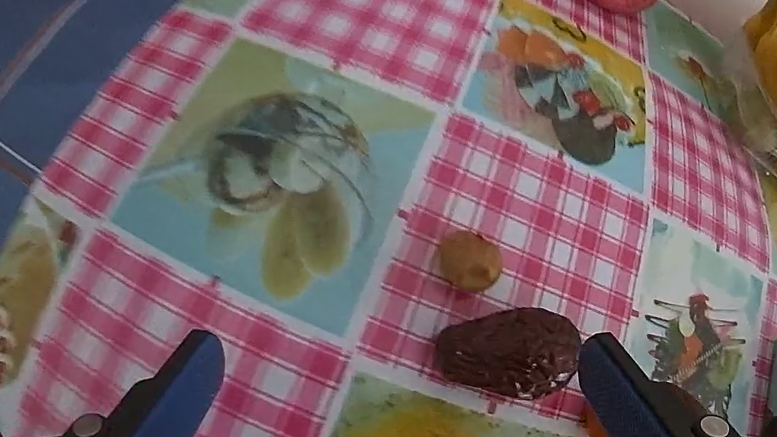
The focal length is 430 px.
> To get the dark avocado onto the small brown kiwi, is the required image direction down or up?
up
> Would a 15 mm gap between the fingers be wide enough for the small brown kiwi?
No.
